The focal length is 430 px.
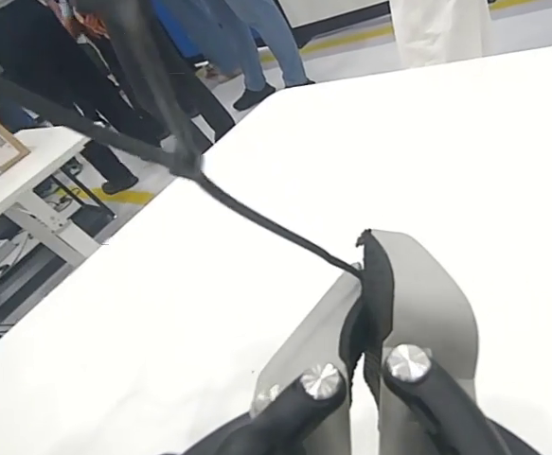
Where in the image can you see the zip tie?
[271, 225]

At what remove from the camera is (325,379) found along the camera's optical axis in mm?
82

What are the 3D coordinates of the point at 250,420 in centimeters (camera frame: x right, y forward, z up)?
(-0.4, 7.9, -3.6)

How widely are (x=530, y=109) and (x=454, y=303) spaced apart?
294 mm

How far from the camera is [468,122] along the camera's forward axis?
33.8 cm

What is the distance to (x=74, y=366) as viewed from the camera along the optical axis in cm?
40.8

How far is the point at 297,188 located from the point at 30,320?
0.302m

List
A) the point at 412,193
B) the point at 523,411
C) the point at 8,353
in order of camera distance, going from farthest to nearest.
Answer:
1. the point at 8,353
2. the point at 412,193
3. the point at 523,411

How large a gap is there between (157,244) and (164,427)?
8.66 inches

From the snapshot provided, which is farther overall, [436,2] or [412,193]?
[436,2]

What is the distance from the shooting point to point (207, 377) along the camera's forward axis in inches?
12.09

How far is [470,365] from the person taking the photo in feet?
0.273

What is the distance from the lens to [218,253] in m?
0.411

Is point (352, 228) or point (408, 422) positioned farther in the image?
point (352, 228)

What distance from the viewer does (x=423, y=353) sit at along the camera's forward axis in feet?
0.262

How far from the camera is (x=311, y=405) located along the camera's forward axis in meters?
0.078

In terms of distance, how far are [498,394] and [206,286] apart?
0.263 meters

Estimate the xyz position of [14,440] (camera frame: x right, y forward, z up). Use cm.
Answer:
(-18.7, 38.0, -16.5)
